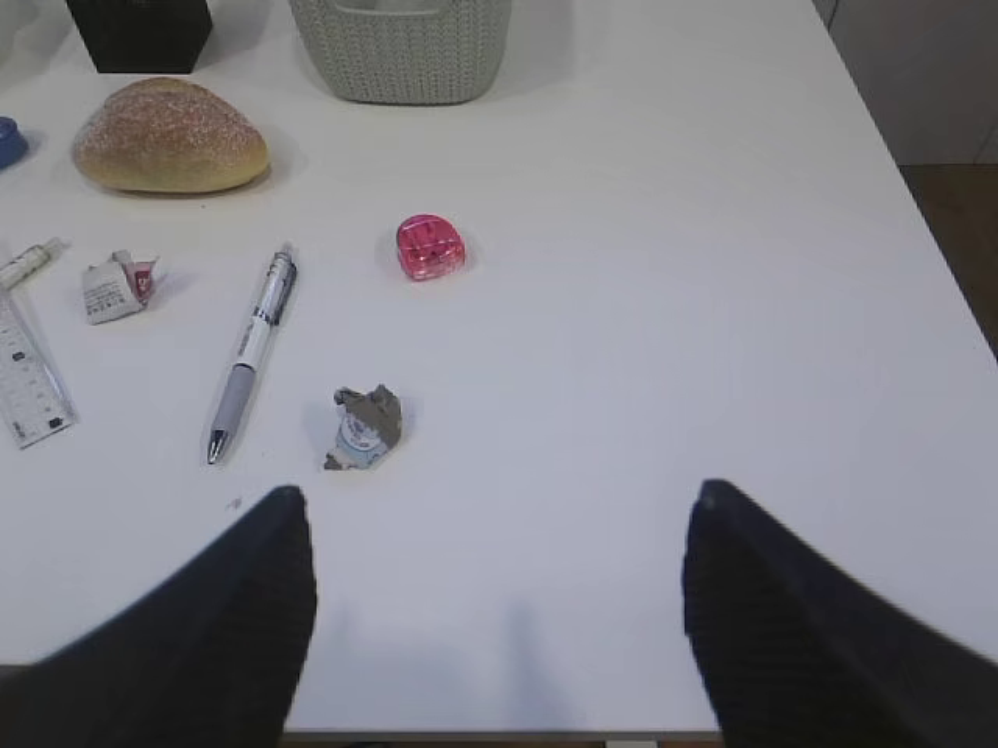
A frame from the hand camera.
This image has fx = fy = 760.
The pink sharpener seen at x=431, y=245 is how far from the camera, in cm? The pink sharpener seen at x=431, y=245 sits about 44.8 centimeters away.
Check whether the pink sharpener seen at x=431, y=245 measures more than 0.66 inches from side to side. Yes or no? Yes
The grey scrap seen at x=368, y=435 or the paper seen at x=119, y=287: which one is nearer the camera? That's the grey scrap.
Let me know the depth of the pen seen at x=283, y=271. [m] It's roughly 0.443 meters from the lens.
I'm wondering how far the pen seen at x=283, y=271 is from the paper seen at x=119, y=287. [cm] approx 8.6 centimeters
